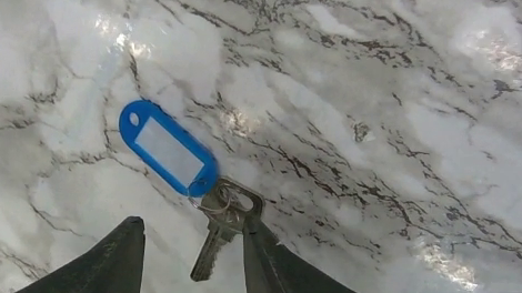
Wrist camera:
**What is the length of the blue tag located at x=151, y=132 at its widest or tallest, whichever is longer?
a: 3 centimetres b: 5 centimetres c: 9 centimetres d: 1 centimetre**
b: 5 centimetres

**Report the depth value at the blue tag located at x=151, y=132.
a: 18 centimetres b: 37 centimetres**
a: 18 centimetres

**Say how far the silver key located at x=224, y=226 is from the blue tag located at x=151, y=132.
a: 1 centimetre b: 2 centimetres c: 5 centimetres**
c: 5 centimetres

